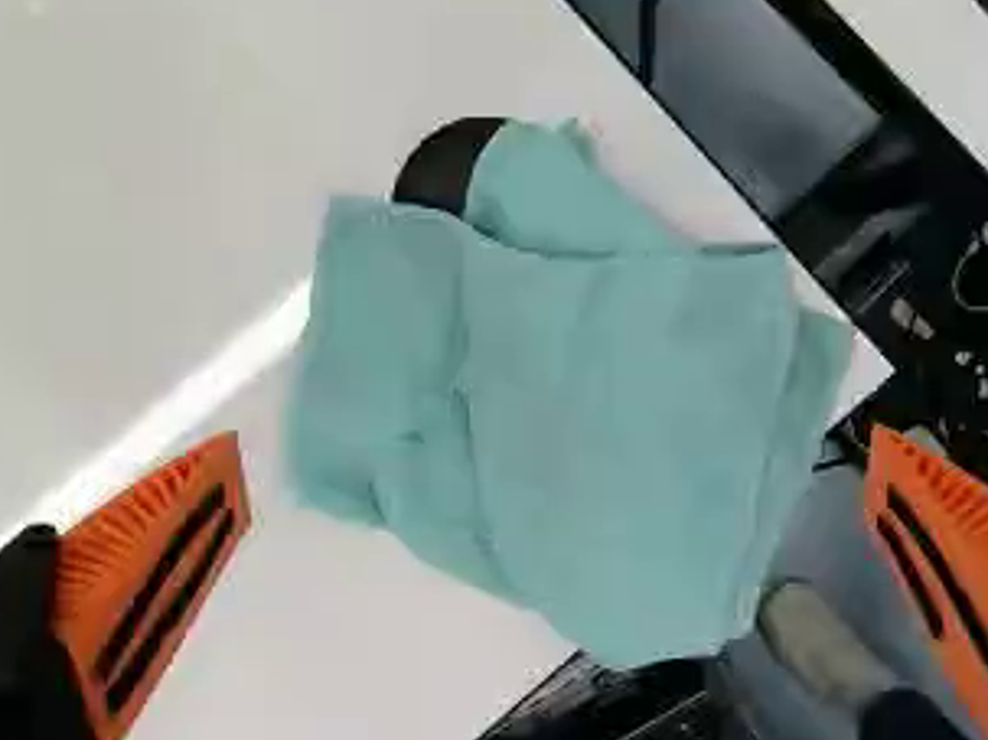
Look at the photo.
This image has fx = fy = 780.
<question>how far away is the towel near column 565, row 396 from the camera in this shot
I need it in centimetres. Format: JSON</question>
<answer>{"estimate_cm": 32.4}</answer>
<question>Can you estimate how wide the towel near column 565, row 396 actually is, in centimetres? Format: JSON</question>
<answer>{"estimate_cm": 24.6}</answer>
